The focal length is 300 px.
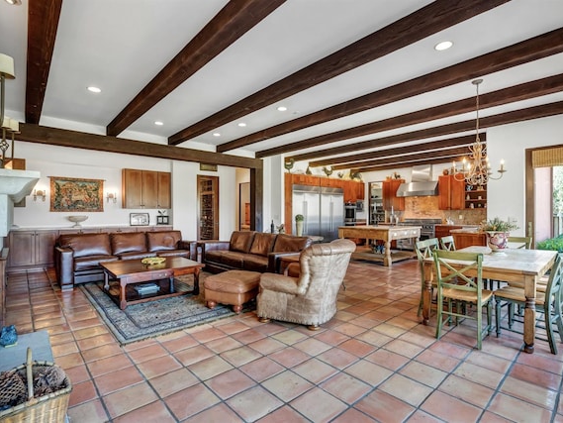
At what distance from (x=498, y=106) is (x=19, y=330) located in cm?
650

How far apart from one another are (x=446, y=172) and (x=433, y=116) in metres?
4.81

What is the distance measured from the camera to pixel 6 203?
4.75 ft

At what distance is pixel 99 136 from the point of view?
560 centimetres

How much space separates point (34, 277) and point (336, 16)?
6284mm

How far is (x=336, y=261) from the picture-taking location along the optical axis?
10.1 feet

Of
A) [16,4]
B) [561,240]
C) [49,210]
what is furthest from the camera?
[49,210]

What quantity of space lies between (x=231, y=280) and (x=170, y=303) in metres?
0.93

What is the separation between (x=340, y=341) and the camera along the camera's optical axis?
9.17 ft

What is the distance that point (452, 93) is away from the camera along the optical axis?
13.2 ft

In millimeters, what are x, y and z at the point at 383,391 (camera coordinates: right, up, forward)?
(686, -1209, 2015)

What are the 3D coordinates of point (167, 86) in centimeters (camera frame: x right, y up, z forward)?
(-132, 145, 351)

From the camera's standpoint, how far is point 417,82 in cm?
352

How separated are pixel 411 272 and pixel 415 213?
14.3ft

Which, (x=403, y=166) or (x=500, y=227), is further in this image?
(x=403, y=166)

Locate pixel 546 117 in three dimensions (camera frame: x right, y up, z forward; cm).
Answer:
(408, 144, 461)

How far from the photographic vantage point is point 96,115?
5073mm

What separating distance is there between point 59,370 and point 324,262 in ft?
7.02

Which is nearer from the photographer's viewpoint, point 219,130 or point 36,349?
point 36,349

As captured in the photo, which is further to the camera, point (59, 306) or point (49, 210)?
point (49, 210)

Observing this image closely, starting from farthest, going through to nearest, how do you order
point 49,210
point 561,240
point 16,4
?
point 49,210
point 561,240
point 16,4

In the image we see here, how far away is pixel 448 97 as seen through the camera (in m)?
4.16

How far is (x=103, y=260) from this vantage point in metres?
5.02
